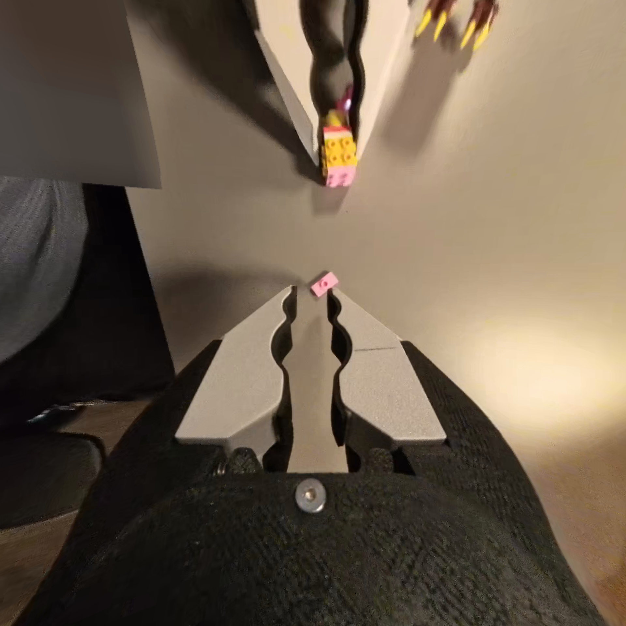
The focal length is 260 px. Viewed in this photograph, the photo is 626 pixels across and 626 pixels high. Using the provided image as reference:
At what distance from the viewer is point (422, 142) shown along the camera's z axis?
16.7 centimetres

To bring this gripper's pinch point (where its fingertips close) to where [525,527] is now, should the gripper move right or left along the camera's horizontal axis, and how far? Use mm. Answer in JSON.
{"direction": "right", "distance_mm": 40}

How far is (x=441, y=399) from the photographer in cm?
7.3

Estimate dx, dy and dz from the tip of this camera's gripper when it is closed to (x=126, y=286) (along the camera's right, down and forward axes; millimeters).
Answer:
(-172, -11, 89)

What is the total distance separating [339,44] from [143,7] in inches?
4.86

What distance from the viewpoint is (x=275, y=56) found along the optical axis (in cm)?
12.2

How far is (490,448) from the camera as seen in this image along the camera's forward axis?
0.202 feet

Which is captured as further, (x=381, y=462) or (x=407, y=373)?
(x=407, y=373)

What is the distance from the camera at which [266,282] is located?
169 millimetres

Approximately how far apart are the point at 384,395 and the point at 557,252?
0.178 metres

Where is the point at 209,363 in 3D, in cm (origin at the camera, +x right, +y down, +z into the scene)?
(-3.4, 1.7, 8.6)

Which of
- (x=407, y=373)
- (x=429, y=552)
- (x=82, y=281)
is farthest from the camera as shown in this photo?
(x=82, y=281)

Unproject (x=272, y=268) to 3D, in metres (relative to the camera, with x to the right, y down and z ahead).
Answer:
(-0.026, -0.029, 0.169)

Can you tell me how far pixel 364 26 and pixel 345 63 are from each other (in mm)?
54

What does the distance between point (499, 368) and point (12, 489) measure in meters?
0.414

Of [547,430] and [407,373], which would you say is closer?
[407,373]

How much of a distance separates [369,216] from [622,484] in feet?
0.789

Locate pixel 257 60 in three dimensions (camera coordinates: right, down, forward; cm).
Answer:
(-3.5, -15.9, 16.5)

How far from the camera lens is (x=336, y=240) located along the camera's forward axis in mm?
169

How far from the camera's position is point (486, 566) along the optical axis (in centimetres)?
4.1

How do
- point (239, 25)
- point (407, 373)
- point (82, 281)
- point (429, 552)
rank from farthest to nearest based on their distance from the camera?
point (82, 281) → point (239, 25) → point (407, 373) → point (429, 552)

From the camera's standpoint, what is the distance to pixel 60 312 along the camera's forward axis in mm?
233

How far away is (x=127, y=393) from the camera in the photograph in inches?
12.87

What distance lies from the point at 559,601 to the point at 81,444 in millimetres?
338

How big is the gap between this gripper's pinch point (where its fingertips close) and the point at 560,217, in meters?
0.167

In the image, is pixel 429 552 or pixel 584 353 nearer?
pixel 429 552

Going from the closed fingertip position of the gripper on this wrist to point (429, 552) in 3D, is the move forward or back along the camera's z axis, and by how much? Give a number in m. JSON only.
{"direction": "back", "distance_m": 0.110}
